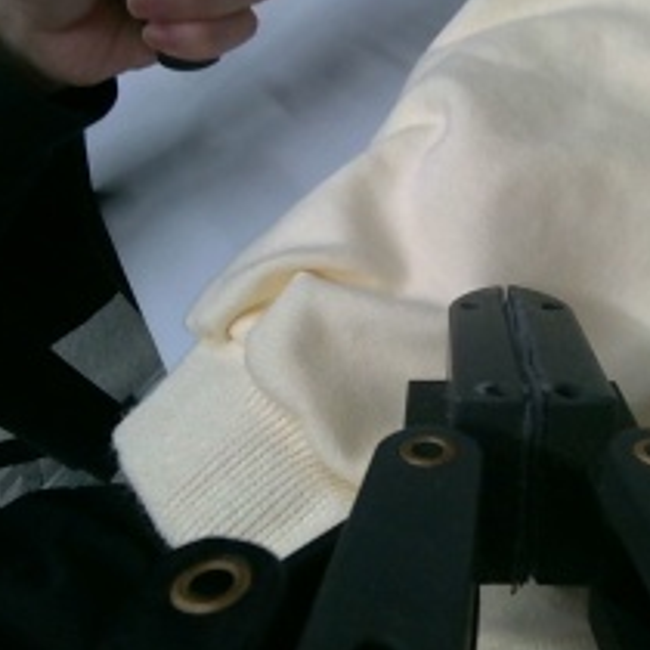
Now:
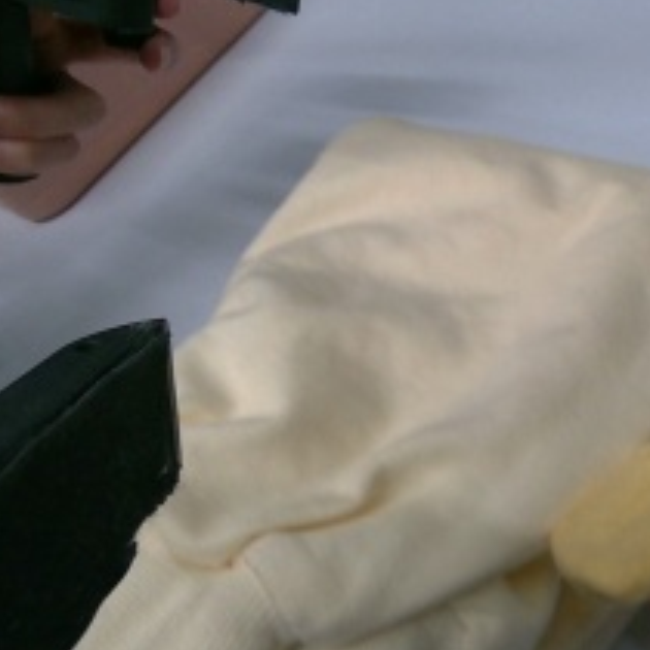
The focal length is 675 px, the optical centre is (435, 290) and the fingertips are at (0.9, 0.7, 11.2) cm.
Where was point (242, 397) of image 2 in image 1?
[420, 266]
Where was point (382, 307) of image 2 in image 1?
[621, 144]
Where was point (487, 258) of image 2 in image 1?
out of view
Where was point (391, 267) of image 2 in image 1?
[637, 78]
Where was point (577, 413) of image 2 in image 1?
out of view
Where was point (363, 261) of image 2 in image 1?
[597, 64]
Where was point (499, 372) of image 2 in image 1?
out of view
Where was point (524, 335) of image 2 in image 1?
out of view
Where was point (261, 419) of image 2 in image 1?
[442, 306]
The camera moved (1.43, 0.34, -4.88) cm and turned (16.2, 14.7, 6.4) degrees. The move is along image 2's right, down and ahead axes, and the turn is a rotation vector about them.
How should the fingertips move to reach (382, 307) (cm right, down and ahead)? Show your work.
Match in image 1: (621, 144)
Lens distortion: small
Corrected for the turn = (621, 144) rotated by (-16.2, -14.7, -6.4) degrees = (435, 330)
Shift in x = 435 − 382 = 53 px
Pixels from centre = 435 − 435 = 0 px
Depth = (focal length × move right − pixels from centre × move ahead) ÷ shift = (675 × 1.43 − 0 × (-4.88)) ÷ 53 = (965.25 − 0) ÷ 53 = 965.25 ÷ 53 = 18.2 cm
Right of the camera = (x − centre x) × depth ÷ focal length = (382 − 435) × 18.2 ÷ 675 = -1.4 cm
Down from the camera = (y − centre y) × depth ÷ focal length = (307 − 290) × 18.2 ÷ 675 = 0.5 cm
From the fingertips = (right, down, depth) − fingertips = (-1.4, 0.5, 18.2) − (0.9, 0.7, 11.2) = (-2.3, -0.2, 7.0) cm
Between the fingers? no
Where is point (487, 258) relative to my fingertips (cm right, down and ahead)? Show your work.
Match in image 1: out of view, so can't triangulate
Depth by eye ≈ 19.2 cm
Right of the camera = (x − centre x) × depth ÷ focal length = (487 − 435) × 19.2 ÷ 675 = 1.5 cm
Down from the camera = (y − centre y) × depth ÷ focal length = (258 − 290) × 19.2 ÷ 675 = -0.9 cm
From the fingertips = (right, down, depth) − fingertips = (1.5, -0.9, 19.2) − (0.9, 0.7, 11.2) = (0.6, -1.6, 8.0) cm
Between the fingers? no
